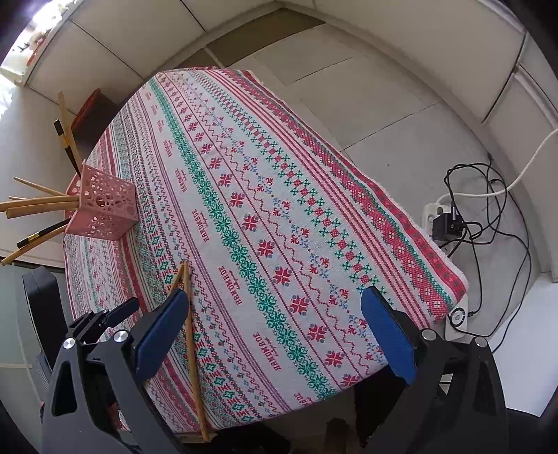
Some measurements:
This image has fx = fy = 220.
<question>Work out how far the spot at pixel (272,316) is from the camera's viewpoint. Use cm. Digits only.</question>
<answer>17.6</answer>
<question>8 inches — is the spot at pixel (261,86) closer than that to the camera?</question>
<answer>no</answer>
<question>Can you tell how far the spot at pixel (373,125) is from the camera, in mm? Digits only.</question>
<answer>439</answer>
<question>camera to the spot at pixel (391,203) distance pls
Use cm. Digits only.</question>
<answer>18.1</answer>
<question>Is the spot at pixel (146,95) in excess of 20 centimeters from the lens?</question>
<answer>yes</answer>
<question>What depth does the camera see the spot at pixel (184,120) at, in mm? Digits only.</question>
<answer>267</answer>
